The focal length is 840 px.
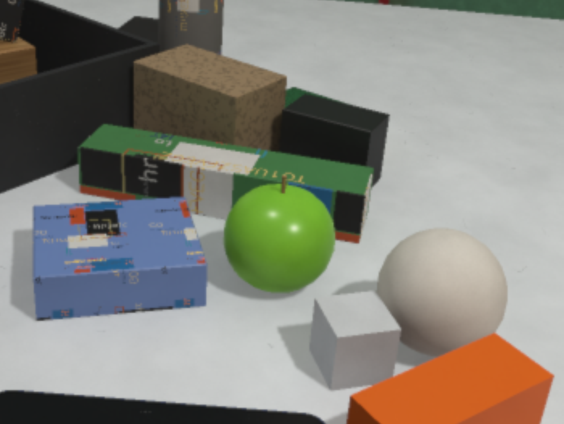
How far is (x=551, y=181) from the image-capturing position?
64.6 cm

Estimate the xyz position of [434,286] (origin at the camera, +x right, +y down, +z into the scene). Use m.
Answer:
(0.074, 0.036, 0.412)

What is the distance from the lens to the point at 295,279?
0.465 meters

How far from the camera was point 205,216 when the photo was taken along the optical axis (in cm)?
55.9

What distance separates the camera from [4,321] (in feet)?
1.464

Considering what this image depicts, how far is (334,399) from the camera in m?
0.415

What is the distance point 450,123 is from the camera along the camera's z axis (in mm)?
731

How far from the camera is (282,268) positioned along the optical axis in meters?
0.458

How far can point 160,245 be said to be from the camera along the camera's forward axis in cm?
47.0

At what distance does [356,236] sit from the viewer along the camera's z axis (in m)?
0.541
